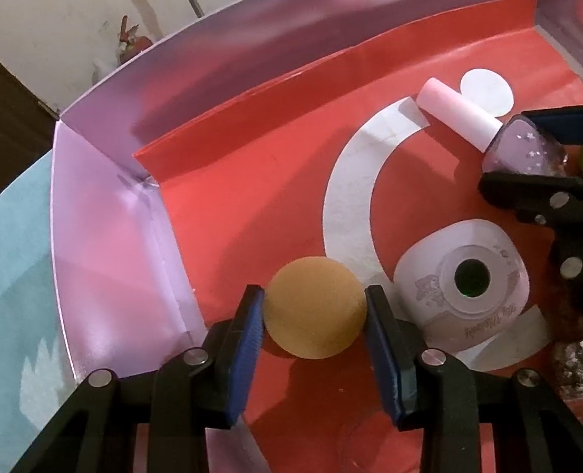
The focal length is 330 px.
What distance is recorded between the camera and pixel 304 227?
14.2 centimetres

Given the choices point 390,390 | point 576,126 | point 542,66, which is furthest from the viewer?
point 542,66

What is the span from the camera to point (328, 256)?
0.448 feet

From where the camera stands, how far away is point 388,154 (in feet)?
0.467

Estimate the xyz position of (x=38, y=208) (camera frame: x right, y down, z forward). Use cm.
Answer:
(-18.8, -1.6, 18.7)

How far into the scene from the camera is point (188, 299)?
14.3 centimetres

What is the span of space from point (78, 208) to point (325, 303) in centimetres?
9.7

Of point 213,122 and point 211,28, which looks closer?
point 211,28

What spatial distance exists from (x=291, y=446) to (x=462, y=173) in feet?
0.469

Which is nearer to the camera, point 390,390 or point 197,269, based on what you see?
point 390,390

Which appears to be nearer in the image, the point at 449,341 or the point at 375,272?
the point at 449,341

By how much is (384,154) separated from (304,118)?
4.3 cm

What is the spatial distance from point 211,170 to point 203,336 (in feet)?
0.260

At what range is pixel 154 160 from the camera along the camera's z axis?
144 millimetres

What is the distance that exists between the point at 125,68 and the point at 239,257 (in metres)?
0.095

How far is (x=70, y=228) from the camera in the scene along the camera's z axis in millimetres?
96

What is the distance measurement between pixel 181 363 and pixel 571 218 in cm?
12.1

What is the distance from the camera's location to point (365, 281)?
131mm

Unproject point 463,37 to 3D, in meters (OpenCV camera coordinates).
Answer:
(0.096, -0.111, 0.140)

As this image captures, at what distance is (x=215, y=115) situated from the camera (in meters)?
0.135

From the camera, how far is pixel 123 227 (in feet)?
0.426

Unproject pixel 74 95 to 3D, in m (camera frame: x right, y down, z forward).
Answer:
(-0.855, -0.521, 0.969)

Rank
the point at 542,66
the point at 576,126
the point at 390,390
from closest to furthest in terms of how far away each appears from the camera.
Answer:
the point at 390,390, the point at 576,126, the point at 542,66
